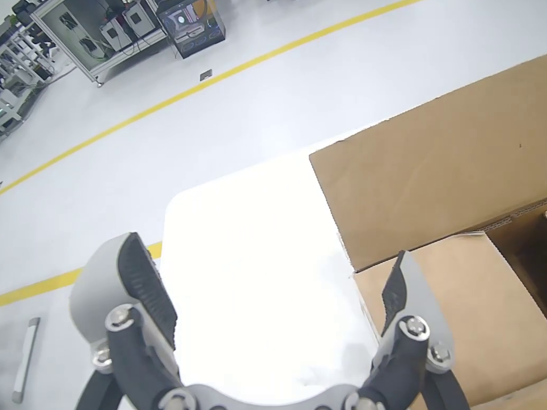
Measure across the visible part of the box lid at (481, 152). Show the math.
Physical size ≈ 12.0 cm
Edges: (456, 90), (506, 213)
Size in pixels = sqrt((506 - 456)^2 + (213 - 90)^2) = 133 px
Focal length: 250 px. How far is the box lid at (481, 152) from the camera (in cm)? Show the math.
Distance from the camera = focal length * physical size / size in pixels = 250 * 12.0 / 133 = 22.6 cm
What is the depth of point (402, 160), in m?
0.226
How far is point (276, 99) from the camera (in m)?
1.673
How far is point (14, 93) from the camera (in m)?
3.409
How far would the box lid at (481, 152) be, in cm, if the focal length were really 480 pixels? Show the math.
Distance from the camera = focal length * physical size / size in pixels = 480 * 12.0 / 133 = 43.3 cm
